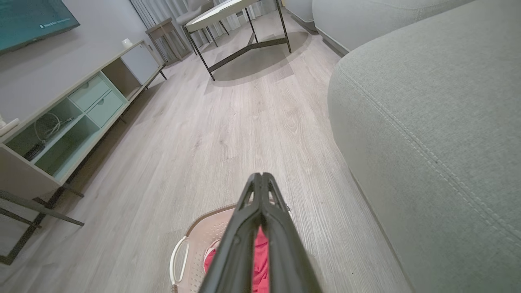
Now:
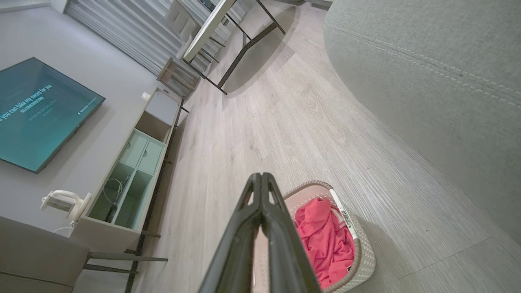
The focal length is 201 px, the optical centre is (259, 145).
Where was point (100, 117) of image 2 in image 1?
[65, 43]
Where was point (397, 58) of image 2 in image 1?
[391, 126]
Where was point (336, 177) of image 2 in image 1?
[292, 201]
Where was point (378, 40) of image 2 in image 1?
[381, 104]
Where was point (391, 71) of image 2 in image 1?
[381, 133]
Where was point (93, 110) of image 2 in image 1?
[60, 31]
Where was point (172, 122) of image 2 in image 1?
[145, 82]
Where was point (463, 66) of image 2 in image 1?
[441, 156]
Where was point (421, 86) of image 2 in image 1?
[401, 156]
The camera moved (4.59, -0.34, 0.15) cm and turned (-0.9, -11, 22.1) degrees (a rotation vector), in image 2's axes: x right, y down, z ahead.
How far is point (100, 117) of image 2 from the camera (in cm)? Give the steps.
Match in image 1: (65, 43)
Lens distortion: too large to triangulate
Estimated depth ≈ 239.4 cm
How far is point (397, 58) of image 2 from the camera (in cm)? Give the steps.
Match in image 1: (391, 126)
Lens distortion: small
With the camera's turn undone = (391, 126) rotated by (0.9, 11, -22.1) degrees = (433, 55)
Parallax in x = 433 − 397 = 36 px
Pixels from centre = 433 − 259 = 174 px
Depth = (focal length × move right − pixels from centre × move ahead) / parallax = (201 × 4.59 − 174 × 0.15) / 36 = (922.59 − 26.1) / 36 = 896.49 / 36 = 24.9 cm
